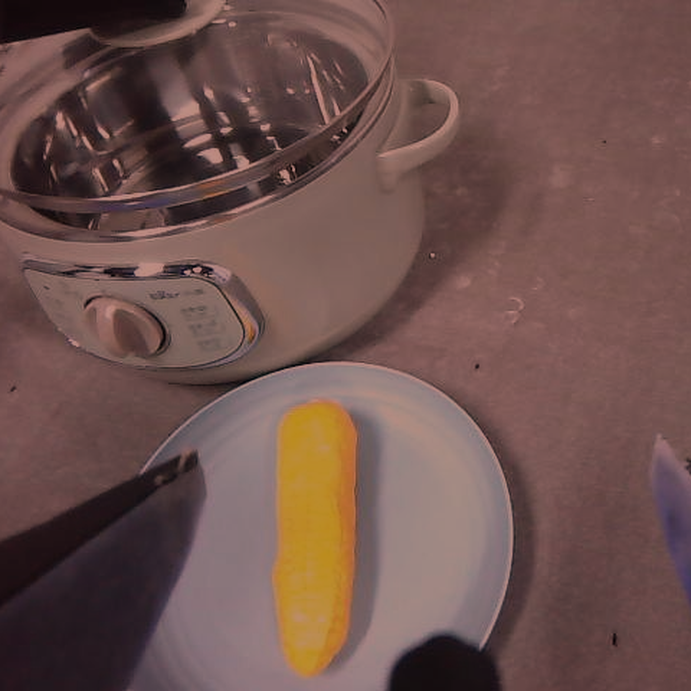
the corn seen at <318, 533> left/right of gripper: left
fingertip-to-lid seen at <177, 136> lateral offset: 179 mm to the left
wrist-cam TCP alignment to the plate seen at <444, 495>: 6 mm to the right, 125 mm down
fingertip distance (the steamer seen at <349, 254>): 235 mm
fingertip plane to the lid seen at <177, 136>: 365 mm
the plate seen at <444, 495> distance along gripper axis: 173 mm
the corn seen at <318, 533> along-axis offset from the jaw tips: 135 mm
